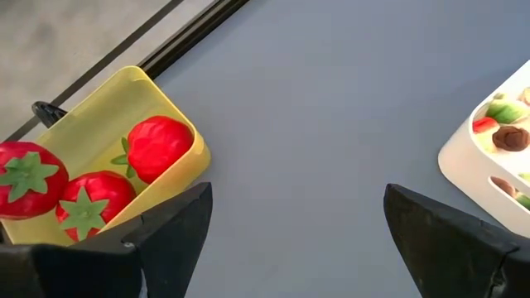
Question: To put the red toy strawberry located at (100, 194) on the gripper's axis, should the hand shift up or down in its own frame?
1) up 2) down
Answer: 2)

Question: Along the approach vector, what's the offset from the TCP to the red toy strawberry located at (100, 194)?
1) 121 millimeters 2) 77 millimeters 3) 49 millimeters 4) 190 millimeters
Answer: 1)

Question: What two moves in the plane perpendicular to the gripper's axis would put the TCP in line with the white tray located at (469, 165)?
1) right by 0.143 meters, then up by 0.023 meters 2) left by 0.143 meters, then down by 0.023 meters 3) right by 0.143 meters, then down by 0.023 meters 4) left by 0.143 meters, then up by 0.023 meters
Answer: 3)

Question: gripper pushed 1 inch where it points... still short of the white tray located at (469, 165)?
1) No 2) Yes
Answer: 2)

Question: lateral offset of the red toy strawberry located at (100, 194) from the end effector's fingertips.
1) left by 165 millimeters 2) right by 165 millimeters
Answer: 1)

